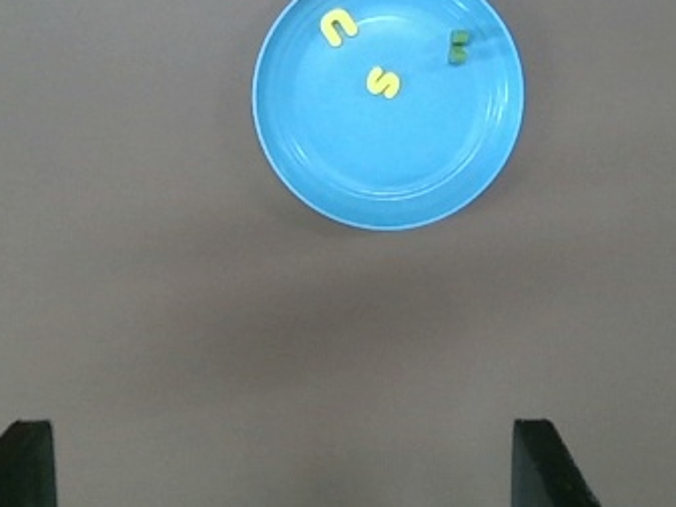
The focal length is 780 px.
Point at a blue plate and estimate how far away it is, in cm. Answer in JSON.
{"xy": [388, 197], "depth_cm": 59.1}
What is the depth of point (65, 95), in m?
0.590
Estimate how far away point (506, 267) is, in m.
0.612
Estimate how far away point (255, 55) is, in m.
0.584
